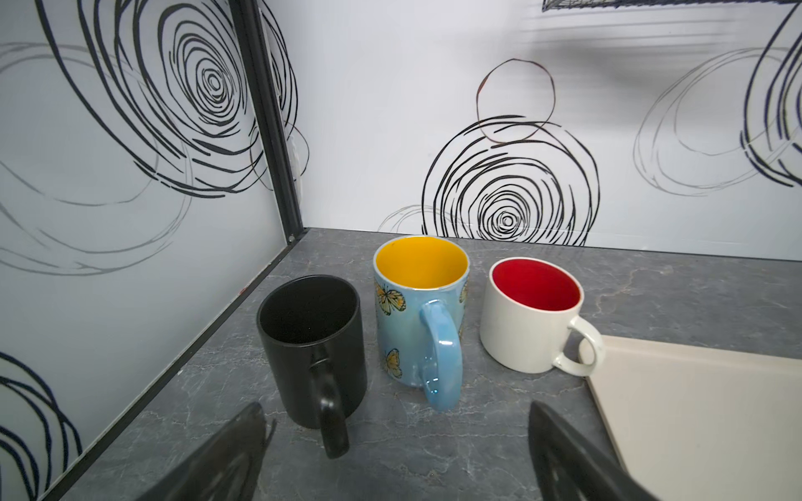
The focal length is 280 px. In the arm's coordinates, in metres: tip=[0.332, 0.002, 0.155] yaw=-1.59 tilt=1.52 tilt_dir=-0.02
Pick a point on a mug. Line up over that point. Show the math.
Mug: pixel (533, 293)
Going straight down, the gripper lands: below the picture
Offset right in the picture: about 0.148 m
Offset up in the picture: about 0.189 m
Picture right, in the arm's axes = (cos(yaw), sin(yaw)) = (cos(-1.59), sin(-1.59)) = (-0.019, -1.000)
Picture up, in the arm's axes = (-sin(yaw), cos(yaw)) = (1.000, -0.019)
Move = offset right * picture right + offset up * picture up = 0.148 * (-0.019, -1.000) + 0.189 * (1.000, -0.019) = (0.186, -0.152) m
Target = tip + move = (0.332, 0.002) + (0.186, -0.152) = (0.518, -0.150) m
Distance to move = sqrt(0.186^2 + (-0.152)^2) = 0.240 m
Lined up before the move (within 0.02 m)? 0.240 >= 0.02, so no
